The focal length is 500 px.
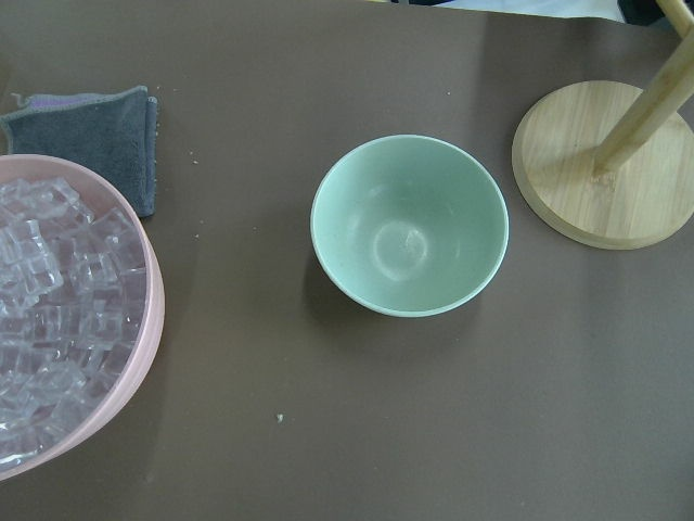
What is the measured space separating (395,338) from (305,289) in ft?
0.26

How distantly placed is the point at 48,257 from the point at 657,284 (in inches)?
17.31

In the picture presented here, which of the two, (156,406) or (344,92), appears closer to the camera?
(156,406)

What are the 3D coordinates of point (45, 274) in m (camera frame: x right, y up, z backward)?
(-0.204, -0.010, -0.336)

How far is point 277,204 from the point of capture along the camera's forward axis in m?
0.41

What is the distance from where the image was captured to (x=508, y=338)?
14.60 inches

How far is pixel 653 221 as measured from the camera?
385mm

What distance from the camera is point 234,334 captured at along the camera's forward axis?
0.38 metres

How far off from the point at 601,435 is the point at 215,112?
39.8cm

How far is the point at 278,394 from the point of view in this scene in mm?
363

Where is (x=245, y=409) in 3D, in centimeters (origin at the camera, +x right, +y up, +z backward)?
(-7.4, -10.8, -36.0)

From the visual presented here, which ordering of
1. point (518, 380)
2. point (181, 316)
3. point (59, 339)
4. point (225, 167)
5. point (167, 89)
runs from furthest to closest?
1. point (167, 89)
2. point (225, 167)
3. point (181, 316)
4. point (518, 380)
5. point (59, 339)

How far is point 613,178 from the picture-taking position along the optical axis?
39.7cm

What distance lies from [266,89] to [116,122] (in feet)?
0.43

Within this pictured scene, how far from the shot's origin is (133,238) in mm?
311

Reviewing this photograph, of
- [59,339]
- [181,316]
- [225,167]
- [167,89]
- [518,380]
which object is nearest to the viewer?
[59,339]

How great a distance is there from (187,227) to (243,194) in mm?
53

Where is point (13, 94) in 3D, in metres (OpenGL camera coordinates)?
(-0.306, 0.150, -0.457)

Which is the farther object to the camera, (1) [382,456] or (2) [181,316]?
(2) [181,316]

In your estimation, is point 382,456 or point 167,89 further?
point 167,89

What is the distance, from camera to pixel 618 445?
34.4cm

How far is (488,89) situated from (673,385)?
276mm

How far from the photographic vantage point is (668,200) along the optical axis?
1.280ft
